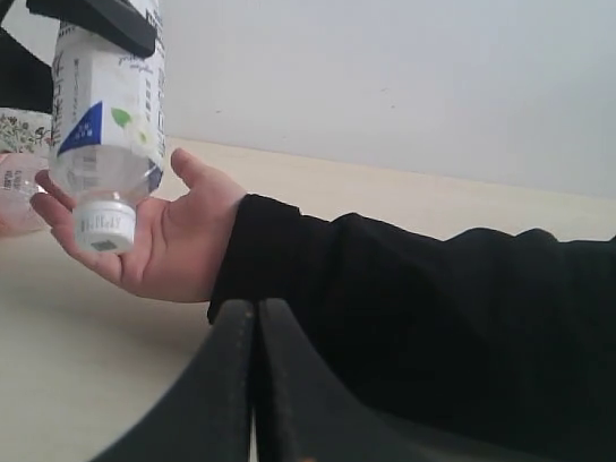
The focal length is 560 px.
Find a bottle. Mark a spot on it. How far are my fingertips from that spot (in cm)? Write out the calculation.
Where the fingertips would meet: pixel (259, 341), depth ≈ 12.0 cm
Bottle: pixel (109, 142), depth ≈ 23.6 cm
Forward = object depth - fingertip depth = 23.6 - 12.0 = 11.6 cm
Right of the fingertips ≈ -6.2 cm
Down from the fingertips ≈ -5.1 cm
Straight-line distance = √(forward² + right² + down²) = √(11.6² + (-6.2)² + (-5.1)²) = 14.1 cm
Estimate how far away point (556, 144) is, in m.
0.659
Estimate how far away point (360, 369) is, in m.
0.288
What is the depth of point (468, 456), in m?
0.339
